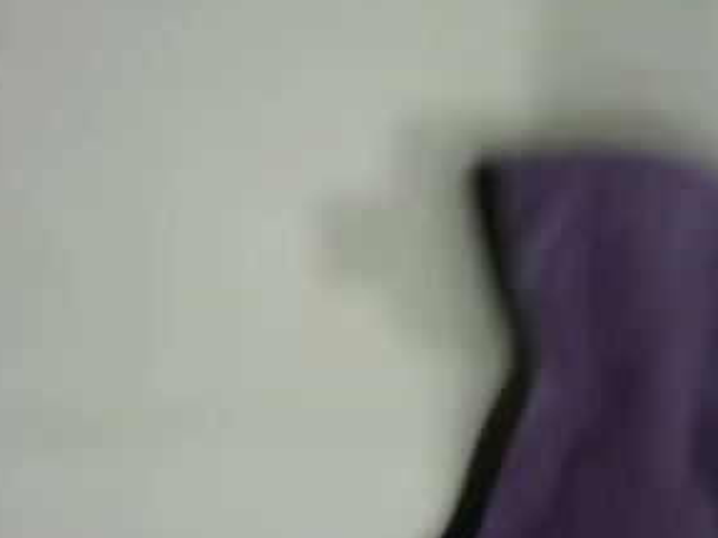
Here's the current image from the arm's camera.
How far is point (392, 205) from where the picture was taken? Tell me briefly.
0.403 m from the camera.
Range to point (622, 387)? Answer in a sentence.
I'd estimate 0.394 m.
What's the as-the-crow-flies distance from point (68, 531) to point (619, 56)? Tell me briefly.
0.197 m or so.
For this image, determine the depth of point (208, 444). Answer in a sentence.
It's about 0.415 m away.
